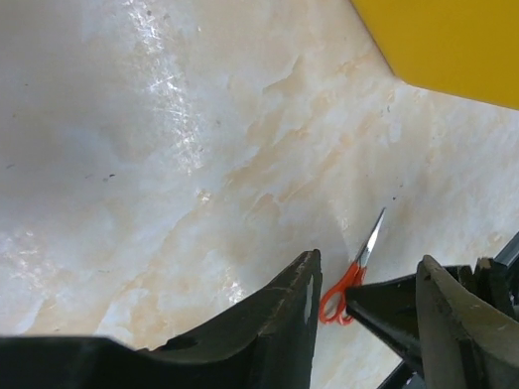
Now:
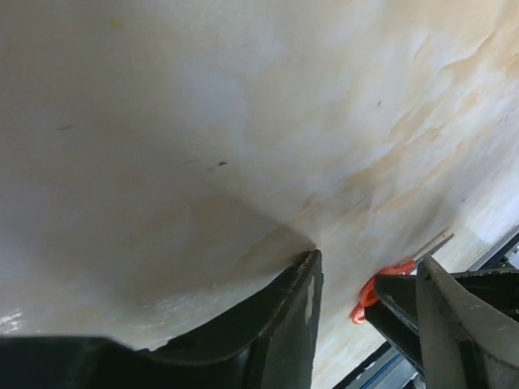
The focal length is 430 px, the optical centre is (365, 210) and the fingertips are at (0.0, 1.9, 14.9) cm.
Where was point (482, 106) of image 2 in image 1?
[342, 105]
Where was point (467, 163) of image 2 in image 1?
[371, 152]
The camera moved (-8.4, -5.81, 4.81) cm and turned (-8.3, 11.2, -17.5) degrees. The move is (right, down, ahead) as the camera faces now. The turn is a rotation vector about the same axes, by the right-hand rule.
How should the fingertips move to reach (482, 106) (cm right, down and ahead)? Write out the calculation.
Match in image 1: (342, 105)
Lens distortion: small
Corrected for the turn = (342, 105) rotated by (8.3, -11.2, 17.5) degrees = (299, 18)
Shift in x = 299 - 482 = -183 px
Pixels from centre = 299 - 365 = -66 px
Depth = (focal length × move right - pixels from centre × move ahead) / shift = (430 × (-8.4) - (-66) × 4.81) / (-183) = (-3612 - (-317.46)) / (-183) = -3294.54 / (-183) = 18.0 cm
Right of the camera = (x - centre x) × depth / focal length = (482 - 365) × 18.0 / 430 = 4.9 cm
Down from the camera = (y - centre y) × depth / focal length = (106 - 210) × 18.0 / 430 = -4.4 cm
From the fingertips = (right, down, depth) - fingertips = (4.9, -4.4, 18.0) - (0.0, 1.9, 14.9) = (4.9, -6.3, 3.1) cm
Between the fingers? no
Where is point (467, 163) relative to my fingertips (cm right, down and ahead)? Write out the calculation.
Match in image 1: (371, 152)
Lens distortion: small
Corrected for the turn = (371, 152) rotated by (8.3, -11.2, 17.5) degrees = (314, 78)
Shift in x = 314 - 467 = -153 px
Pixels from centre = 314 - 365 = -51 px
Depth = (focal length × move right - pixels from centre × move ahead) / shift = (430 × (-8.4) - (-51) × 4.81) / (-153) = (-3612 - (-245.31)) / (-153) = -3366.69 / (-153) = 22.0 cm
Right of the camera = (x - centre x) × depth / focal length = (467 - 365) × 22.0 / 430 = 5.2 cm
Down from the camera = (y - centre y) × depth / focal length = (163 - 210) × 22.0 / 430 = -2.4 cm
From the fingertips = (right, down, depth) - fingertips = (5.2, -2.4, 22.0) - (0.0, 1.9, 14.9) = (5.2, -4.3, 7.1) cm
Between the fingers? no
